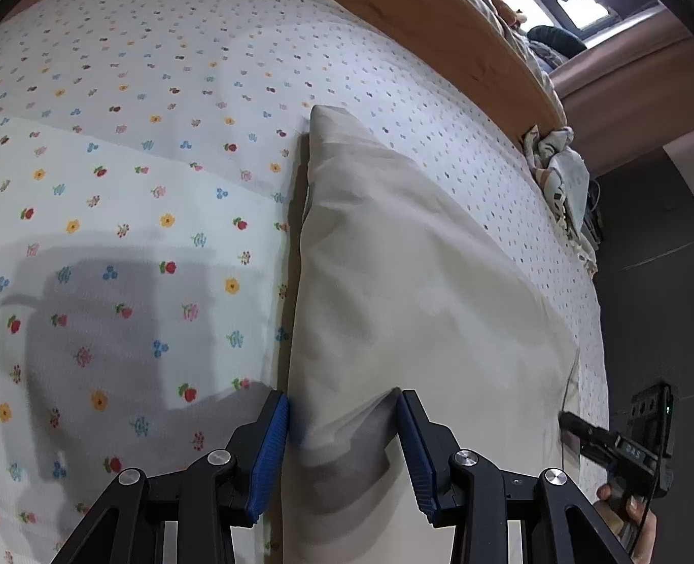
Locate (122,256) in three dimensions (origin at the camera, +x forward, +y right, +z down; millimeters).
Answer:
(105, -93, -13)

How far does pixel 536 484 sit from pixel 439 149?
0.32 meters

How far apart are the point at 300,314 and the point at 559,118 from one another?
893 mm

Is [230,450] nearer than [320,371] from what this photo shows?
Yes

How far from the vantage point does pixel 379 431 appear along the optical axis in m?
0.10

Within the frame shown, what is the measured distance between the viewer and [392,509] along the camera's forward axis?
9.7cm

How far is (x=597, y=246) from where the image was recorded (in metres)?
1.25

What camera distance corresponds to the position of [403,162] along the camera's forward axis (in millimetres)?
169

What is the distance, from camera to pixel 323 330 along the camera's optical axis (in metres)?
0.11

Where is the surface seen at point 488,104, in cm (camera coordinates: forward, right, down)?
(54.6, 30.4, -39.4)

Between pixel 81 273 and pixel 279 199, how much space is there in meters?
0.11

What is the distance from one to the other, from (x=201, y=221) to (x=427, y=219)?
0.11 meters

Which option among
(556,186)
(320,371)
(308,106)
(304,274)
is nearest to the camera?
(320,371)

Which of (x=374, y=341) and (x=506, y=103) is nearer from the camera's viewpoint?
(x=374, y=341)

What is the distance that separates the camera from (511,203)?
38.5cm

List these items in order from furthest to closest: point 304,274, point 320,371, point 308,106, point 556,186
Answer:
point 556,186
point 308,106
point 304,274
point 320,371

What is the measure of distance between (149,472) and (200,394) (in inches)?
1.55

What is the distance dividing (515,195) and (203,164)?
0.43 m

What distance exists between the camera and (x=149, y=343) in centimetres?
10.2

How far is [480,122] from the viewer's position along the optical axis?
0.46m

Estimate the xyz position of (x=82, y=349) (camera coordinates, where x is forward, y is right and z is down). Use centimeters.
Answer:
(8.4, -10.0, 2.2)

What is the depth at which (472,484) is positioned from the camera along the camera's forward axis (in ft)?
0.19
